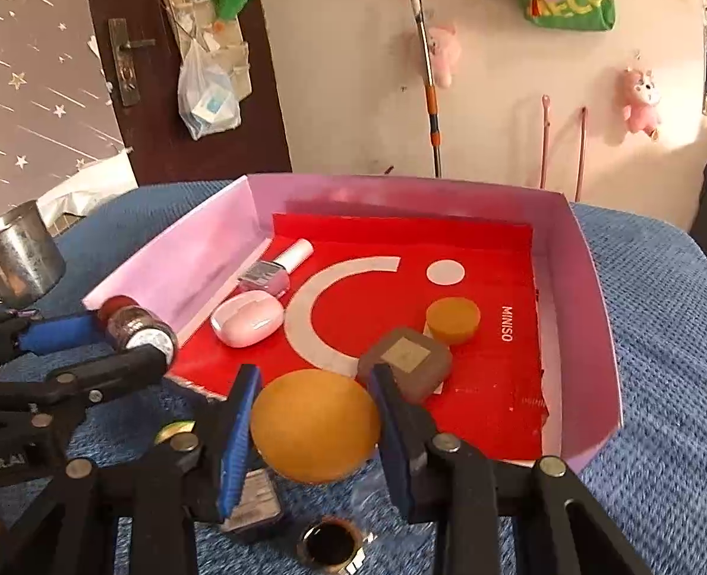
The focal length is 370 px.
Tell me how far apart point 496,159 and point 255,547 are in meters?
1.38

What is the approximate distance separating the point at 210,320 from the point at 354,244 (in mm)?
154

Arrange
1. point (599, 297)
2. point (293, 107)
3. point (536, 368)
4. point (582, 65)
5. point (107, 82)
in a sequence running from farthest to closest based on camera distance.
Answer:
point (293, 107), point (582, 65), point (107, 82), point (536, 368), point (599, 297)

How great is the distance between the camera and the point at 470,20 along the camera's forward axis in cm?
94.8

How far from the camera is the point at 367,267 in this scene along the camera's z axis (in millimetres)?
325

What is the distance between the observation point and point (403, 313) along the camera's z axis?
10.83 inches

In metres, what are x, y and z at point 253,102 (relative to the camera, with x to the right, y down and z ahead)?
(-0.370, -0.717, 1.241)

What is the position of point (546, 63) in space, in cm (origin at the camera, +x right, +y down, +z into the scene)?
(68.3, -74.6, 94.4)

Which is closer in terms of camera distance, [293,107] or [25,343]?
[25,343]

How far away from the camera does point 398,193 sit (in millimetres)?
322

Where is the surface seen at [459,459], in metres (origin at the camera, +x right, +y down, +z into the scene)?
(0.024, 0.037, 0.071)

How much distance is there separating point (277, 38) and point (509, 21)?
90.2cm

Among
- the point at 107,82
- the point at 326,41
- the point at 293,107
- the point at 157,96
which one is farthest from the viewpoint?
the point at 293,107

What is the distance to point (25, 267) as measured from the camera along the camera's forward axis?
12.72 inches

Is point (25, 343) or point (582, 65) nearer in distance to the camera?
point (25, 343)

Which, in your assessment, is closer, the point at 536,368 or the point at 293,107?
the point at 536,368

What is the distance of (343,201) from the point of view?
34.5cm

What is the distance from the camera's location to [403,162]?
1.39 m

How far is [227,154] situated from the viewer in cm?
115.9

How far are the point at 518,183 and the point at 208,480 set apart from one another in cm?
143.5

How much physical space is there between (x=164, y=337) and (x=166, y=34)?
108.6cm

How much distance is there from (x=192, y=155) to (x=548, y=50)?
1240 mm

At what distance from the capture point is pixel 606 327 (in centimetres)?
14.8
